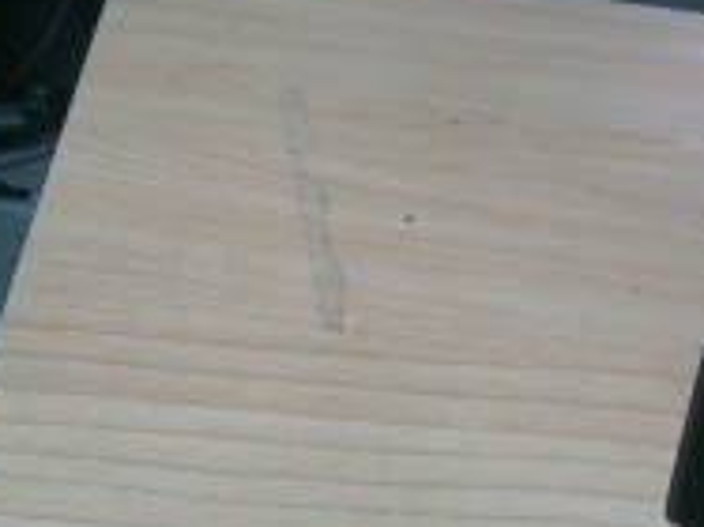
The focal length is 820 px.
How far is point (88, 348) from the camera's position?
0.761 ft

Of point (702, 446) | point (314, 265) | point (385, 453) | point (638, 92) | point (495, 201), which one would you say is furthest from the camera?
point (638, 92)

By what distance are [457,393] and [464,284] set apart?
5.5 cm

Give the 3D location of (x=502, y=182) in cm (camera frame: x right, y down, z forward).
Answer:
(6.0, -3.2, 35.7)

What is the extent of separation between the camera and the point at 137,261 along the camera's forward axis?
0.267m

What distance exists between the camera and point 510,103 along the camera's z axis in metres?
0.417

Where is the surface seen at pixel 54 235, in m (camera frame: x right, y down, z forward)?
(-0.101, -0.010, 0.268)

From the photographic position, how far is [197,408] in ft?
0.737

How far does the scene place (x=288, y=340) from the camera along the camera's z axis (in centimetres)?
25.5

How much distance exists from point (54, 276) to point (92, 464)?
0.249 ft

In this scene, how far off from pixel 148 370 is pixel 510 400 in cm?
10.9

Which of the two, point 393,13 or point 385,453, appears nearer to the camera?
point 385,453

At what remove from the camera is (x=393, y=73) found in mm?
417

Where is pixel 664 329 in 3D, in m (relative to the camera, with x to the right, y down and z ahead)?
(0.105, 0.023, 0.302)

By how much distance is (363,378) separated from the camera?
0.821 feet

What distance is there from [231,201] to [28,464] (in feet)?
0.451

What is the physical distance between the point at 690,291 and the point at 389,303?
11.7cm

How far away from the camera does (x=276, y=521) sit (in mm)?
203

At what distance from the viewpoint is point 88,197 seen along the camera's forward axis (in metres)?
0.288

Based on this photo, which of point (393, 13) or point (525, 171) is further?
point (393, 13)

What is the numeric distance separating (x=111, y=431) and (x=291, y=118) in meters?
0.189

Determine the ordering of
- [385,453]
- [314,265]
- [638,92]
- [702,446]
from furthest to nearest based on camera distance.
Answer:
[638,92]
[314,265]
[385,453]
[702,446]

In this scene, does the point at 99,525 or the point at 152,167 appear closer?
the point at 99,525
